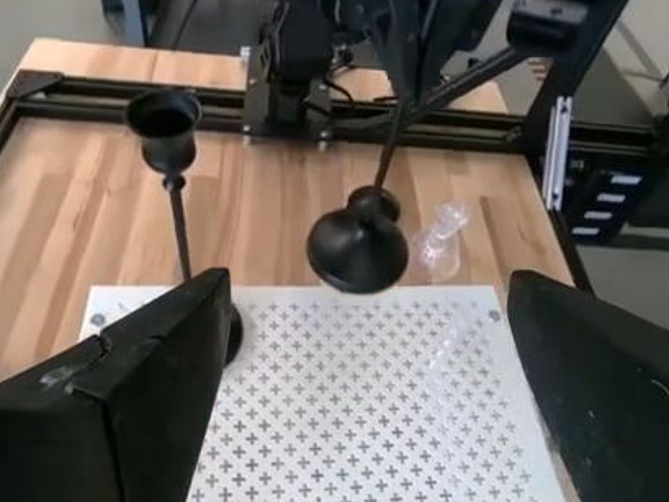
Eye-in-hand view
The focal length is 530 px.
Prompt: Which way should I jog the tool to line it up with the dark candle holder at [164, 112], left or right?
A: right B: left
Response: B

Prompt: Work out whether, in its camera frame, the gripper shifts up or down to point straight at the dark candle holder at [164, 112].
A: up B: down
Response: A

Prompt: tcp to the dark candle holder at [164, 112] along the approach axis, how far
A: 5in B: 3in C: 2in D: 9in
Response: A

